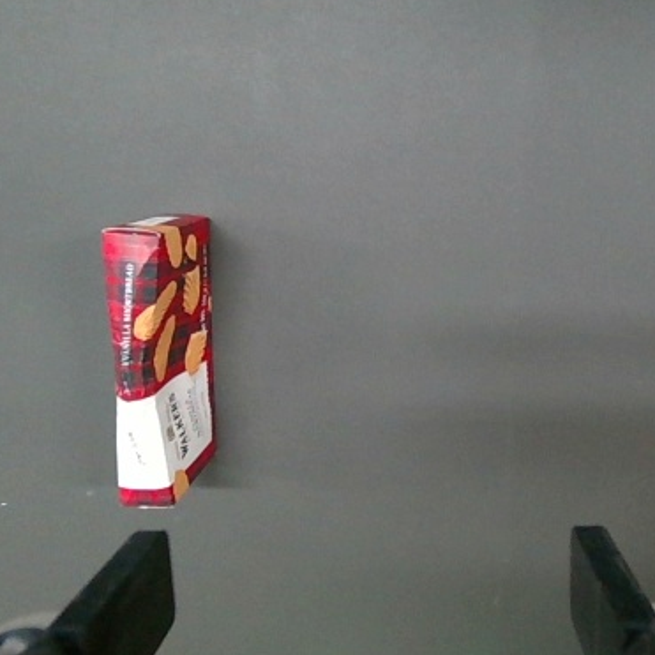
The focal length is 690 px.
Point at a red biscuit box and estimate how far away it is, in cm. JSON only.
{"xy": [158, 279], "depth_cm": 45.3}
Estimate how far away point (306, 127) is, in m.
0.518
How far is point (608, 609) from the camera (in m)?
0.111
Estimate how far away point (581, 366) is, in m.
0.568
